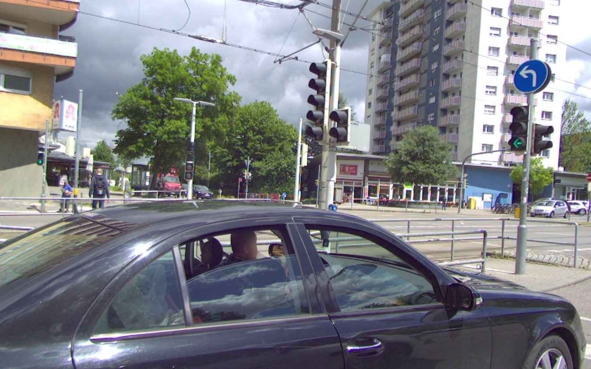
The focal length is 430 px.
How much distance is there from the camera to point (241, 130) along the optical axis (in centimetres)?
6489

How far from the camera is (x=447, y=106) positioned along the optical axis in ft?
239

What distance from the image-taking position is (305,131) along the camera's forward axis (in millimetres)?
7716

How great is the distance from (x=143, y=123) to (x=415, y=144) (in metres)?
32.0

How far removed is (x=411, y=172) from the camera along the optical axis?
50538mm

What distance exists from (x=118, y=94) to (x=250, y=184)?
3391 cm

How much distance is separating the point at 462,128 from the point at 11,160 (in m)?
61.7

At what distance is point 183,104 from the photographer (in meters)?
29.3

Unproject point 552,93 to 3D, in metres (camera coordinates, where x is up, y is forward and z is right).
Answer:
(13.21, 70.05, 38.51)

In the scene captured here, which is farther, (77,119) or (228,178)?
(228,178)

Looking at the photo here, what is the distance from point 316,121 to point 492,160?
218 ft

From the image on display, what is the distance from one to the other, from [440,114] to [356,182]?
22883 mm

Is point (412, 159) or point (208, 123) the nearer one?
point (208, 123)

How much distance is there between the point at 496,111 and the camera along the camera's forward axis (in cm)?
6774

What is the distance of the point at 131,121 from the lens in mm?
28318

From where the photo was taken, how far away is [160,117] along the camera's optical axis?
98.0 ft

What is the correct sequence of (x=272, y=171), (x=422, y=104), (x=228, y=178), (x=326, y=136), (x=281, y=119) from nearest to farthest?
(x=326, y=136), (x=272, y=171), (x=281, y=119), (x=228, y=178), (x=422, y=104)

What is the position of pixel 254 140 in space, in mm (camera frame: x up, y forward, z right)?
(5980, 61876, -5991)

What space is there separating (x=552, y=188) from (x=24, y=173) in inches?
2707

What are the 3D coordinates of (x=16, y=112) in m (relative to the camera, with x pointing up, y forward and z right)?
(3.62, 21.43, -14.55)

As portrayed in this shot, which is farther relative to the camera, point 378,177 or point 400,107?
point 400,107

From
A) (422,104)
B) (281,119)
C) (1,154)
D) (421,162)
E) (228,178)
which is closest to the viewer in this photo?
(1,154)

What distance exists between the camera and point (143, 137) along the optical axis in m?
29.0
